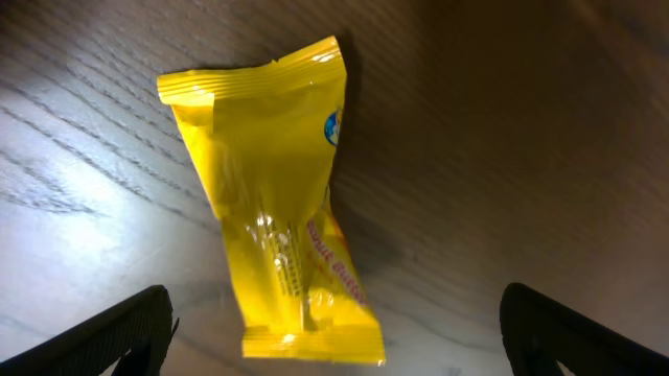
Question: How far am I from the yellow packet at 258,114, measured at the fingertips? [metres]
Answer: 0.067 m

